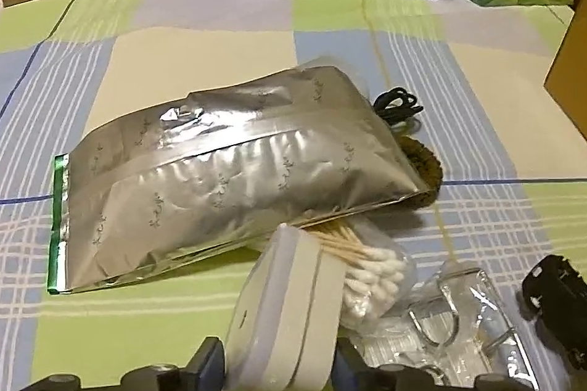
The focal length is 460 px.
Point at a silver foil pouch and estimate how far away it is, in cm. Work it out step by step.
Position in the image: (176, 184)
Edge pixels: (192, 93), (239, 246)
Apparent size = √((239 − 192)² + (246 − 93)²) = 160 px
Physical size ≈ 7.8 cm
Distance from the camera = focal length × physical size ÷ apparent size = 460 × 7.8 ÷ 160 = 22.4 cm
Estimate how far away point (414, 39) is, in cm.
37.8
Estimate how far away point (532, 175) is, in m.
0.29
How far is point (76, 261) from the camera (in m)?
0.21
